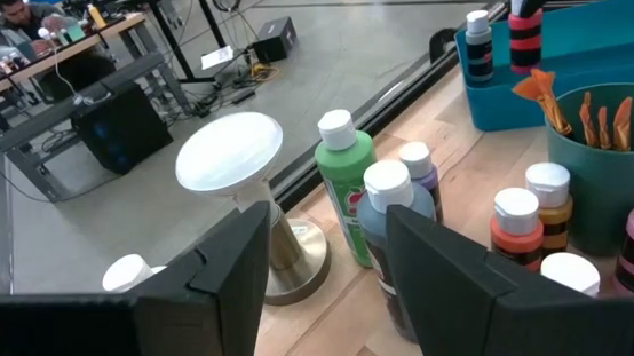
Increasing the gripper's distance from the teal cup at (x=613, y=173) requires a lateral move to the left.
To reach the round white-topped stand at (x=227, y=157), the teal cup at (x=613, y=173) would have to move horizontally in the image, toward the left.
